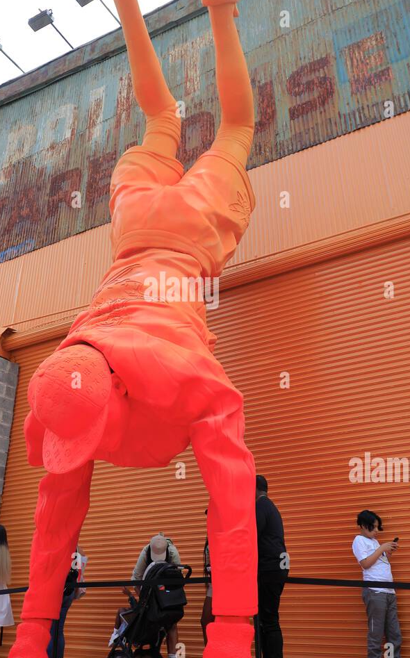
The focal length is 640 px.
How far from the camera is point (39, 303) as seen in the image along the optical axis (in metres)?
9.52

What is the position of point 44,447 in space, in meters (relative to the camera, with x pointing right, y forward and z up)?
(-0.93, 3.66, -0.68)

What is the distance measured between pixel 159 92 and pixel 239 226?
1561 mm

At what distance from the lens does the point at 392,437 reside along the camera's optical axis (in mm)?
5853

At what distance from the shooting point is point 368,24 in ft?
27.4

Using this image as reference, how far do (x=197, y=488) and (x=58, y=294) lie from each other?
401 cm

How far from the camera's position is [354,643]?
213 inches

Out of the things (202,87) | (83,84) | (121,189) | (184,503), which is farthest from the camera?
(83,84)

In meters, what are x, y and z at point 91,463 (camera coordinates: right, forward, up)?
(-0.79, 4.44, -0.94)

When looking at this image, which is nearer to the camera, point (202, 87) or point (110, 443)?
point (110, 443)

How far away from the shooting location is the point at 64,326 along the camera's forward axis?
8499 mm

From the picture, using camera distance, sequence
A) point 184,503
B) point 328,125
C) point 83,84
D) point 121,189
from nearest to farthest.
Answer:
1. point 121,189
2. point 184,503
3. point 328,125
4. point 83,84

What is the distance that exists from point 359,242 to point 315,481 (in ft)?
8.29

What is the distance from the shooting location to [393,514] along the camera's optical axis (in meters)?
5.62

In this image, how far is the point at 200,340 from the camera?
4.36 m

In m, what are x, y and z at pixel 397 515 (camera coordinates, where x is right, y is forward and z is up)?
(1.66, 5.60, -1.60)

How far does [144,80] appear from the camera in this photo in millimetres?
5776

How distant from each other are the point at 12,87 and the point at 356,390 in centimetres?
1014

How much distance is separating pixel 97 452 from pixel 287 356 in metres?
3.21

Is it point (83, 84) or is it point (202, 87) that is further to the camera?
point (83, 84)

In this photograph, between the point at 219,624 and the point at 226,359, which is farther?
the point at 226,359

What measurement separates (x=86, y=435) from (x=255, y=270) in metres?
4.16

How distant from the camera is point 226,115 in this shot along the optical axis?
19.3 feet
